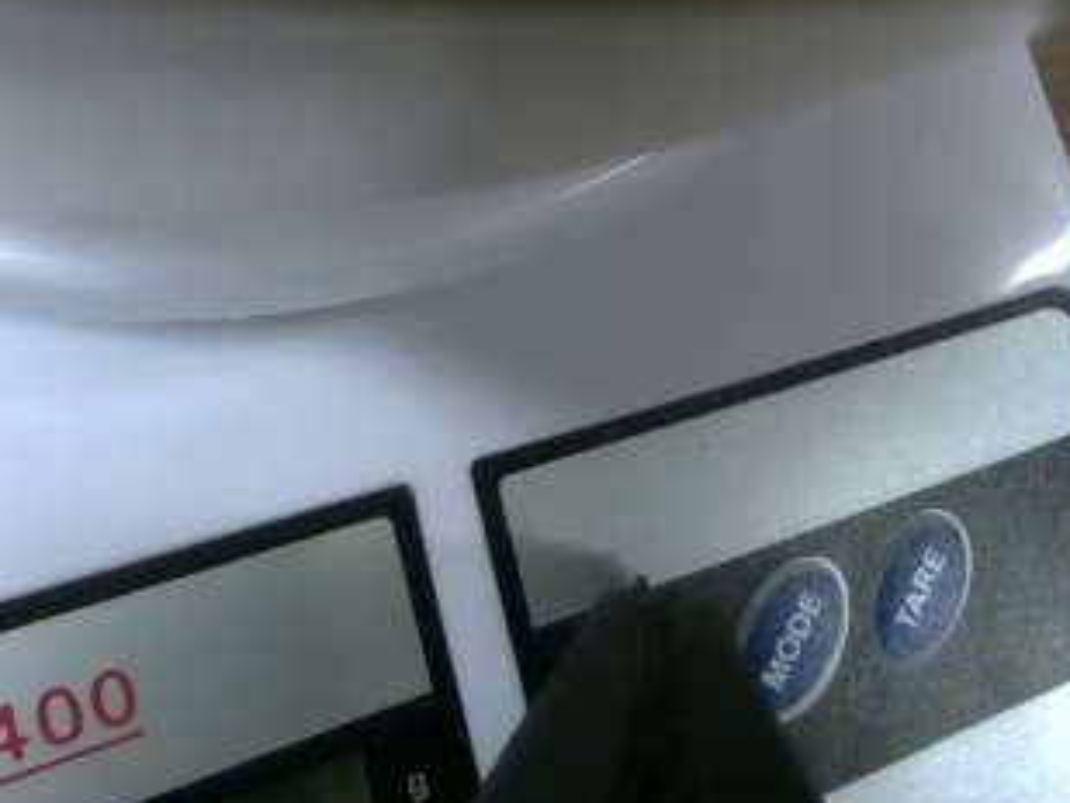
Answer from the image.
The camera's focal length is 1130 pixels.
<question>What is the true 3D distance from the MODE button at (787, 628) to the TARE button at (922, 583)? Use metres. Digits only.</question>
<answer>0.015</answer>
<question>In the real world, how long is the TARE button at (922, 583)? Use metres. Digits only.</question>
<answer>0.015</answer>
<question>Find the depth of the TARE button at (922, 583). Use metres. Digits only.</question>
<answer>0.108</answer>
